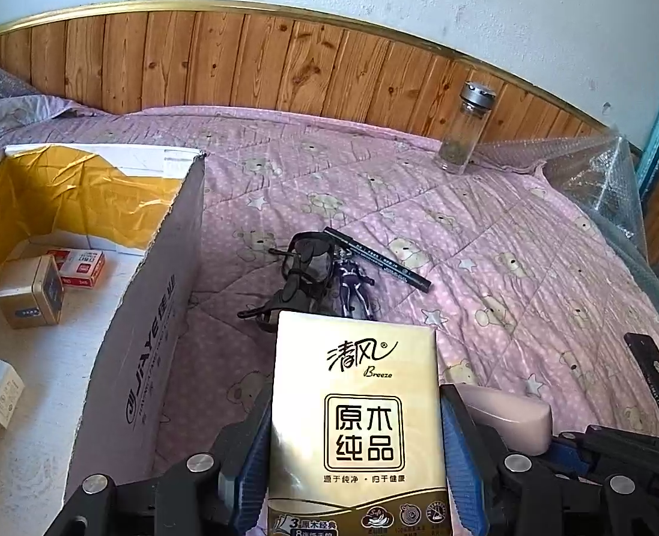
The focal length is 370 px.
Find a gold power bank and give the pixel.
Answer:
(29, 292)

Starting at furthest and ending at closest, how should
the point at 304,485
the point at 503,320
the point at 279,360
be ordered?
the point at 503,320, the point at 279,360, the point at 304,485

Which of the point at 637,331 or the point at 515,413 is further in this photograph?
the point at 637,331

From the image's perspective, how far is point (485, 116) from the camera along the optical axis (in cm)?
62.4

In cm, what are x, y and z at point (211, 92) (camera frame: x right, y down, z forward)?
(-23.2, -34.1, 63.3)

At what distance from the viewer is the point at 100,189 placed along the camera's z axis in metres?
0.29

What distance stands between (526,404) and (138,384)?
0.618 feet

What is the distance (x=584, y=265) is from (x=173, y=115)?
814 millimetres

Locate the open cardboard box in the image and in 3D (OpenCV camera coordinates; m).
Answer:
(167,322), at (-0.109, 0.034, 0.229)

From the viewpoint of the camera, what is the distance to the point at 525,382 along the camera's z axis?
12.84 inches

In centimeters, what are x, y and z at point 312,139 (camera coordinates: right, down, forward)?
(-3.3, -23.3, 64.5)

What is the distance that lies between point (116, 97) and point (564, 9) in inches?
37.91

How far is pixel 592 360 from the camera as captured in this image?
36.6 cm

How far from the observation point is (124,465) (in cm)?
14.3

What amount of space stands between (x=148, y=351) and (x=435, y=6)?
0.73 metres

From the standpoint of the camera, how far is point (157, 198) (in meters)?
0.30

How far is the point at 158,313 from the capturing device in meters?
0.21

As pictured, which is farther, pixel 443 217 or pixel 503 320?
pixel 443 217

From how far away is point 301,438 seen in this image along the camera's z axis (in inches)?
3.69
